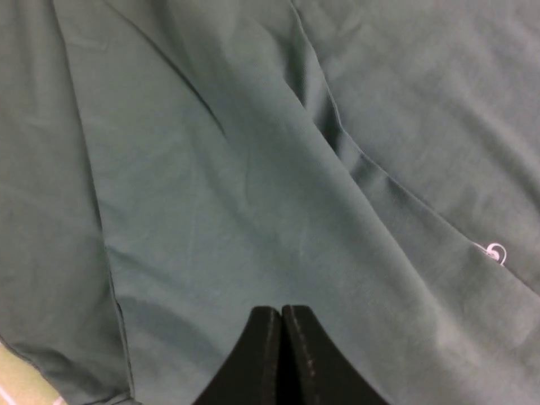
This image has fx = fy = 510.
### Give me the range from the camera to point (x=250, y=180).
26.8 centimeters

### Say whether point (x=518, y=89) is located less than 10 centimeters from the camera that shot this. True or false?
false

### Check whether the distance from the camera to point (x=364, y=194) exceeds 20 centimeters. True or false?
true

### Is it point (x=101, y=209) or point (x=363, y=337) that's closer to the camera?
point (x=363, y=337)

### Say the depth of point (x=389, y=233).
22.8 centimeters

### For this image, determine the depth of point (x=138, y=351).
23.0 centimeters

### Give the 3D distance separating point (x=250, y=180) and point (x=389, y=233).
8.0 centimeters

